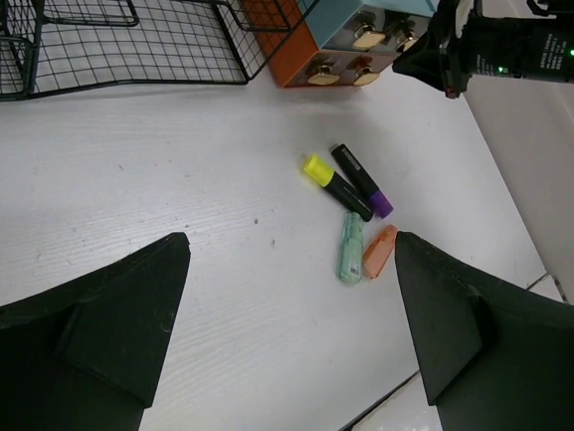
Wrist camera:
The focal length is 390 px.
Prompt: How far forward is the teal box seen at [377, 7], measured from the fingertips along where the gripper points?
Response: Close to 11.9 inches.

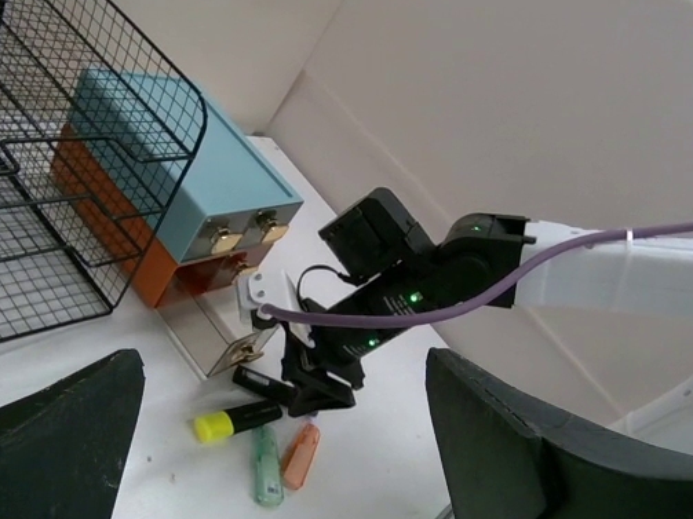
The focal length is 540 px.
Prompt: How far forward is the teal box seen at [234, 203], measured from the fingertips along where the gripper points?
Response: Close to 13.7 inches.

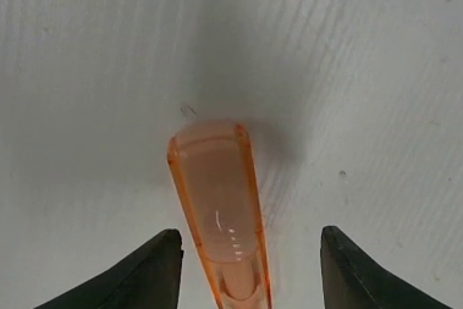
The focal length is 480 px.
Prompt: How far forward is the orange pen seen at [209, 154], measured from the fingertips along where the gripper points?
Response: Close to 0.8 inches.

